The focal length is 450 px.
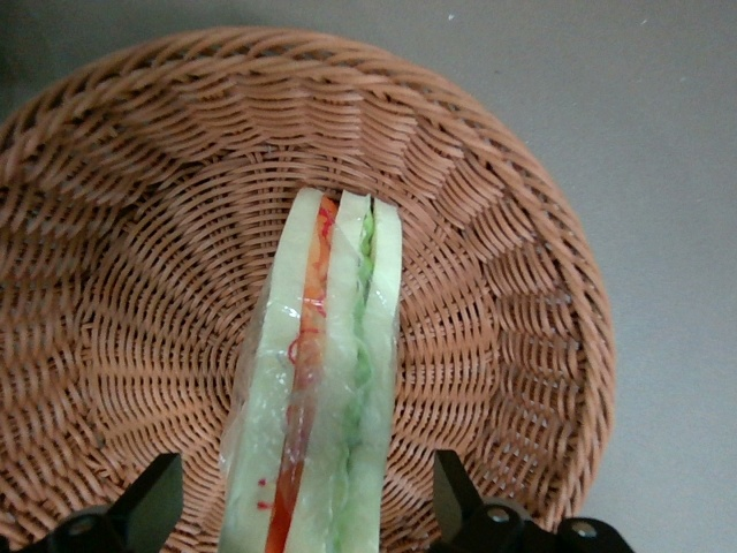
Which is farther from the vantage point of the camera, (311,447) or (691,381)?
(691,381)

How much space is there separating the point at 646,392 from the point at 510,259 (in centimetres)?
12.8

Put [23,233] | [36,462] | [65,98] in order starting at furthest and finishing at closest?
[36,462]
[23,233]
[65,98]

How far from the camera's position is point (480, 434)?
0.788 ft

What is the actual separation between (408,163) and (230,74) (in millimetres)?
82

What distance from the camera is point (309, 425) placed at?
0.480 feet

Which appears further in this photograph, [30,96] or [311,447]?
[30,96]

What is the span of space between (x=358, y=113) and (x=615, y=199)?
0.142 metres

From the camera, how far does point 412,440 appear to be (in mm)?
240

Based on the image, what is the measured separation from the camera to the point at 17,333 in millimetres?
202

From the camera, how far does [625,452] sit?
0.854 ft

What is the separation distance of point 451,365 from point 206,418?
0.133m

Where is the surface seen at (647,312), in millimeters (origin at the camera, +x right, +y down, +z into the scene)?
(151, 17, 243)

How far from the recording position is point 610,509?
0.268 meters

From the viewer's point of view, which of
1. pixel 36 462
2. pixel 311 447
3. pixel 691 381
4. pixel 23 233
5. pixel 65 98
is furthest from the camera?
pixel 691 381

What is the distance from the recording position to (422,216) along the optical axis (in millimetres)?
219

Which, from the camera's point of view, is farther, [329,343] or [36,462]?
[36,462]

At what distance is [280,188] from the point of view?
0.218 metres

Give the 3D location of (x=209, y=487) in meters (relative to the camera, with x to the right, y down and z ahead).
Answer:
(-0.089, 0.113, 0.244)

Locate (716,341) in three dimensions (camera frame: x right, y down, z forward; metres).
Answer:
(0.192, 0.033, 0.247)

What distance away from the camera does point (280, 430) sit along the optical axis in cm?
14.4

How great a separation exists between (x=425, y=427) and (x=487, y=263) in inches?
3.68
